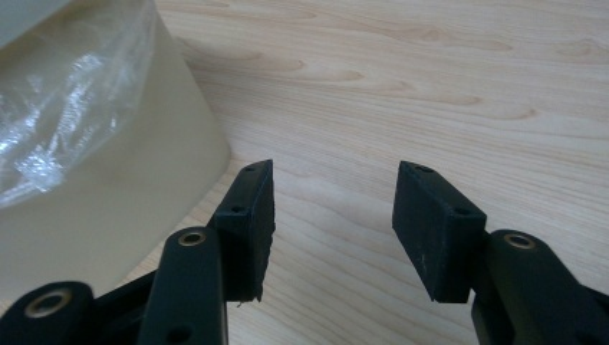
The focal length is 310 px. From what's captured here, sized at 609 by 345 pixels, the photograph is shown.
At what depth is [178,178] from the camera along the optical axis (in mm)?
182

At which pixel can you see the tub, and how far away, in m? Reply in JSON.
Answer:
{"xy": [108, 178], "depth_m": 0.145}

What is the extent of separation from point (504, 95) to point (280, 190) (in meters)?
0.164

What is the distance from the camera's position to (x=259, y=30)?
0.289m

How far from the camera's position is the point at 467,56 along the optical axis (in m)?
0.233

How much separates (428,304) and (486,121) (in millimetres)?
123

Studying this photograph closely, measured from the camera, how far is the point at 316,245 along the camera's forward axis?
0.180 meters

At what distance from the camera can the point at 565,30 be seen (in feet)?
0.755

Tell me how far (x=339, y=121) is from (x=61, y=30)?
0.520 feet

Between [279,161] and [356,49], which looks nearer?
[279,161]

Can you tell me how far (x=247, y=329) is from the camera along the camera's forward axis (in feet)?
0.538

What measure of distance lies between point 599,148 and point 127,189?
10.36 inches

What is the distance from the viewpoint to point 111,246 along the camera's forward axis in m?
0.167

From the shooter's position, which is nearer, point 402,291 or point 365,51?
point 402,291

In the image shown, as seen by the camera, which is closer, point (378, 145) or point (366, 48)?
point (378, 145)

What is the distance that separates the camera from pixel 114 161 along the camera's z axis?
142mm

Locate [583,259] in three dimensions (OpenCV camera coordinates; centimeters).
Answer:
(13.9, 4.3, 15.4)

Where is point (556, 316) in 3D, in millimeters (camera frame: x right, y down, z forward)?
(39, 23, 48)
